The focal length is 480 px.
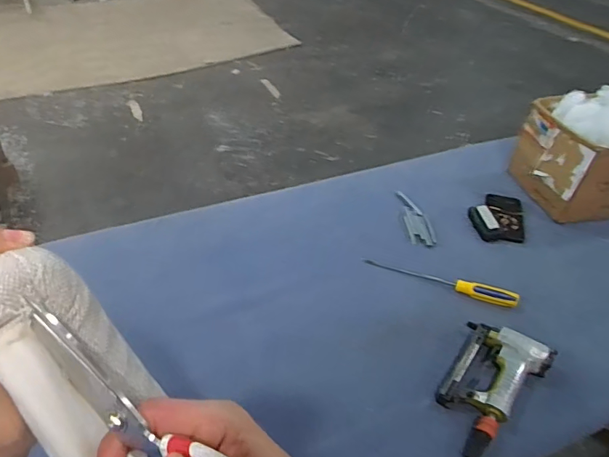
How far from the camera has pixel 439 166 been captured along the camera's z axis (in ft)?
4.237

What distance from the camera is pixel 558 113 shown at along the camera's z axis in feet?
3.662

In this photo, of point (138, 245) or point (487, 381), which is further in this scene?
point (138, 245)

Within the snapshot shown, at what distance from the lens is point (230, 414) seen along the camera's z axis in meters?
0.263

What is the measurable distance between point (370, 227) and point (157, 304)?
0.520m

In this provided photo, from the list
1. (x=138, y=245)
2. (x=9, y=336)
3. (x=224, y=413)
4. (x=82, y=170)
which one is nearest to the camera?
(x=9, y=336)

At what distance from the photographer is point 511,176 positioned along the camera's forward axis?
1.221m

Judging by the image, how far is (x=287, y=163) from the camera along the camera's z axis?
8.298 feet

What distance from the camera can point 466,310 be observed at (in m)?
0.887

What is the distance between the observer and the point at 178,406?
0.844 ft

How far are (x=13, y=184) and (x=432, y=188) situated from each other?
76.56 inches

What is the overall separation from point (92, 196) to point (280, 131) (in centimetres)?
102.9

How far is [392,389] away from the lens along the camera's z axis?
0.717 m

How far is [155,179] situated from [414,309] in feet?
6.184

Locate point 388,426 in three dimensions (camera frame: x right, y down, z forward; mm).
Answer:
(119, 283, 675)

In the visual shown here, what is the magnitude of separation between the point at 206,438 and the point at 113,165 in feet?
8.164

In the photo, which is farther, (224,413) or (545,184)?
(545,184)

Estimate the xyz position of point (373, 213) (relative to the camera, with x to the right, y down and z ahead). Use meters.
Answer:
(0.157, -0.032, 1.129)

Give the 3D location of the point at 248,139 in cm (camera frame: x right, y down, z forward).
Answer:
(-30.8, -47.9, 258.9)

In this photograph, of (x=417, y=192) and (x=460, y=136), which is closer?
(x=417, y=192)

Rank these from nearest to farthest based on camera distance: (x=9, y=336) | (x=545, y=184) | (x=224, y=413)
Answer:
(x=9, y=336), (x=224, y=413), (x=545, y=184)

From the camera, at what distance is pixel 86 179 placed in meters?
2.418

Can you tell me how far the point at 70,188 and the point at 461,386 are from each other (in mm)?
2190
